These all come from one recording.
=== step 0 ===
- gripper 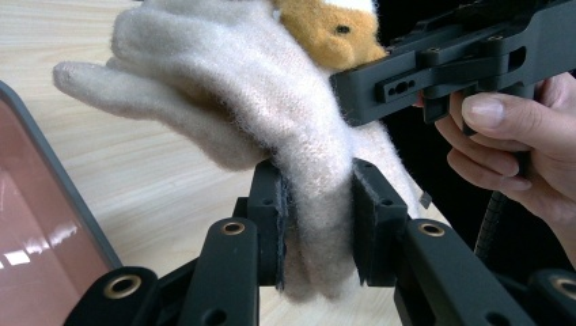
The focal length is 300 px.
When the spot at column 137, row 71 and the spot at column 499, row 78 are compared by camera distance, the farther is the spot at column 499, row 78.
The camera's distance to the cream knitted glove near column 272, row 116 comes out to 8.7 centimetres.
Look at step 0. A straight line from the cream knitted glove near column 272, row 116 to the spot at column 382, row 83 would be 6.0 centimetres long.
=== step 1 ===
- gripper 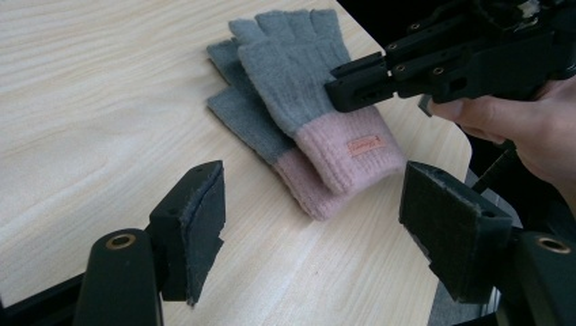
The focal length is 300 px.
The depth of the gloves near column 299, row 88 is 19.3 centimetres.
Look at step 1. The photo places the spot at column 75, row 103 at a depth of 16.7 centimetres.
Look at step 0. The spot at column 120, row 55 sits 9.1 centimetres from the camera.
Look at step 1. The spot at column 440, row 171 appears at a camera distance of 8.8 centimetres.
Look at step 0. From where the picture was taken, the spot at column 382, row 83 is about 12.3 centimetres away.
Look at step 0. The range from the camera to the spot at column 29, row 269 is 20.6 centimetres.
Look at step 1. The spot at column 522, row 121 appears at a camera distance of 17.1 centimetres.
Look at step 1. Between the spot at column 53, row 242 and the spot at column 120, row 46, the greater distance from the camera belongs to the spot at column 120, row 46.
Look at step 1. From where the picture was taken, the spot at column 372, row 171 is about 18.9 centimetres away.
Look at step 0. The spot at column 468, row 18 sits 15.6 centimetres from the camera.
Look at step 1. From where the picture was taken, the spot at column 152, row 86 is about 19.6 centimetres away.
